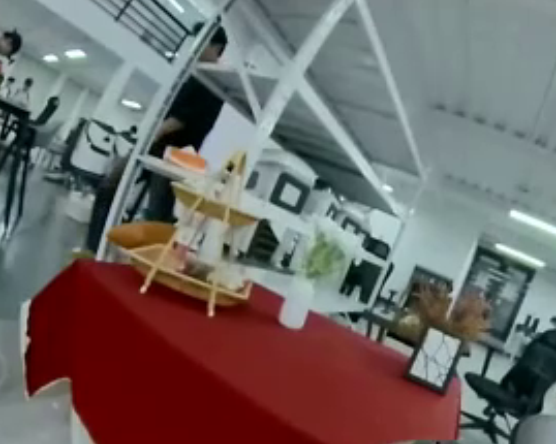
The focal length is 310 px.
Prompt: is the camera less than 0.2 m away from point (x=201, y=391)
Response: no

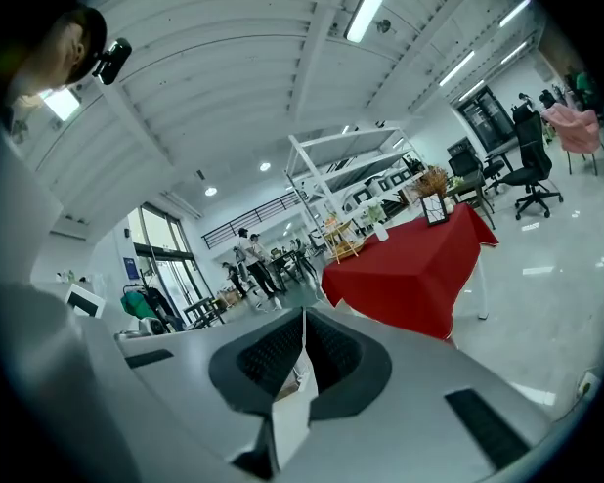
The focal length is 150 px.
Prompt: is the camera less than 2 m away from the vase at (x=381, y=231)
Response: yes

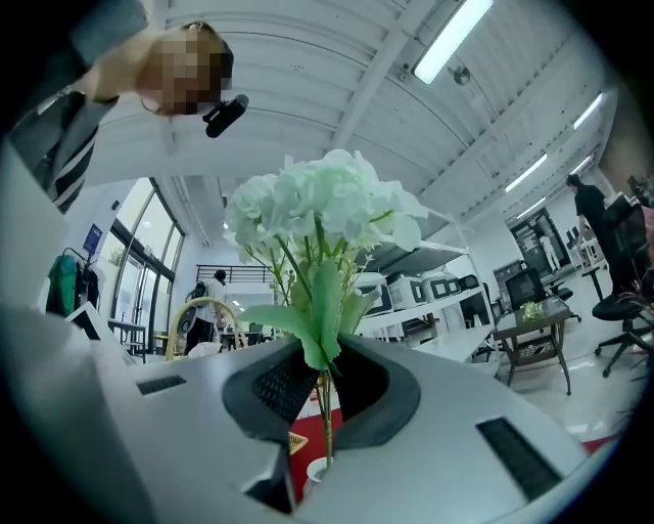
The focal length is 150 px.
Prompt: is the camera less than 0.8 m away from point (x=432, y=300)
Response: no

